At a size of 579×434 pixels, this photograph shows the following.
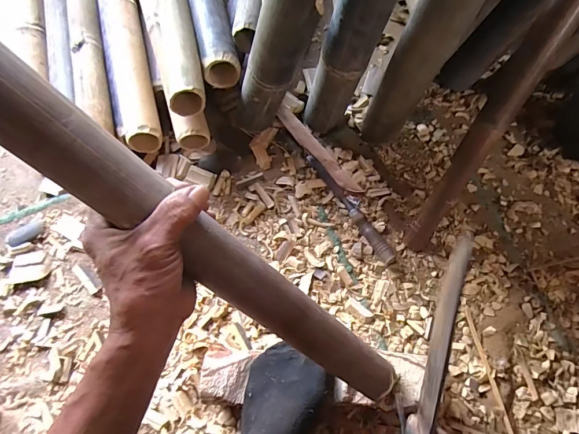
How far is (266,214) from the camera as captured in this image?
63.0 cm

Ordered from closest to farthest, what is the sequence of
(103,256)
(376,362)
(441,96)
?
(103,256) < (376,362) < (441,96)

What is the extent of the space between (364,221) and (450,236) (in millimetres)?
149

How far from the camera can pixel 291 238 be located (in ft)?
1.983

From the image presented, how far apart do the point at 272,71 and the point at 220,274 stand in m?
0.315

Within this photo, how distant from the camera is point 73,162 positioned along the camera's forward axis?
0.268 metres

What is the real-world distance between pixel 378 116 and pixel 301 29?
9.10 inches

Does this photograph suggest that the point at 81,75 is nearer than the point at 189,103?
No

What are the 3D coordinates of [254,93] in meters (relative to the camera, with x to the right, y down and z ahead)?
(-0.053, -0.198, 0.574)

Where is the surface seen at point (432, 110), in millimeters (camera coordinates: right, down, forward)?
(284, -210, 671)

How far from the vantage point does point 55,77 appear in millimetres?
715

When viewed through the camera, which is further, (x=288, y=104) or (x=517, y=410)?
(x=288, y=104)

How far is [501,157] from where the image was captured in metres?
0.619

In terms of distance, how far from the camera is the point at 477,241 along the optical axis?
561 millimetres

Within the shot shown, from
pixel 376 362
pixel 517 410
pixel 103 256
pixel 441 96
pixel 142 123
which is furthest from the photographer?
pixel 441 96

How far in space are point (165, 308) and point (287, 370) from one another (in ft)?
0.781

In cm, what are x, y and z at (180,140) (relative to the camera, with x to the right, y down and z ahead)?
(-17.6, -12.6, 59.9)

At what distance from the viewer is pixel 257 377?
0.475 m

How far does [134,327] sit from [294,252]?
1.132 ft

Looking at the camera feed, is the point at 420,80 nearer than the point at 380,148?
Yes

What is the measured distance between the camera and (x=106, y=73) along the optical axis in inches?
27.78

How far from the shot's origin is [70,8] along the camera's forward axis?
76.3 centimetres

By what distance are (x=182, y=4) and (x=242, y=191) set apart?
1.126 ft
